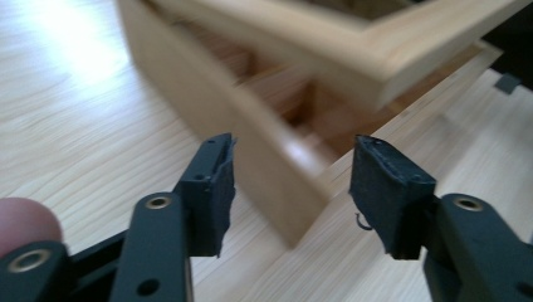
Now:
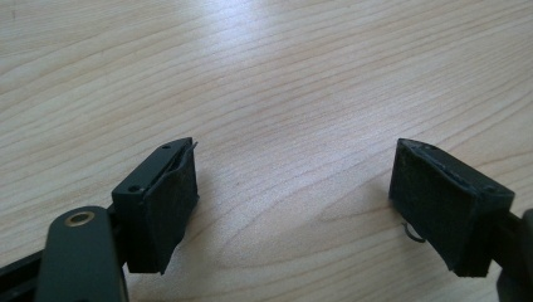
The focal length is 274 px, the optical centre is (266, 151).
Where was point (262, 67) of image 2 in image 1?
out of view
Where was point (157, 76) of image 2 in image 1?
out of view
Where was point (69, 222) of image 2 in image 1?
on the gripper
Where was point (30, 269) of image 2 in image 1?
on the gripper
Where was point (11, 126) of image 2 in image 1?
out of view
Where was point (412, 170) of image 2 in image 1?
on the gripper
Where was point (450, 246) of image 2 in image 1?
on the gripper
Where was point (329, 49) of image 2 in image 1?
out of view
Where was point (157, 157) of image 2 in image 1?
on the gripper
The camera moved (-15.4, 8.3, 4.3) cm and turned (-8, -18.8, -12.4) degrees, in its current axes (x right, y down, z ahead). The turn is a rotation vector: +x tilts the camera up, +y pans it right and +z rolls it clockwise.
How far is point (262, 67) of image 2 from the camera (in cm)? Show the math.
In image 1: out of view, so can't triangulate
Depth ≈ 13.4 cm
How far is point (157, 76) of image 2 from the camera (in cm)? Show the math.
In image 1: out of view, so can't triangulate
Depth ≈ 13.2 cm
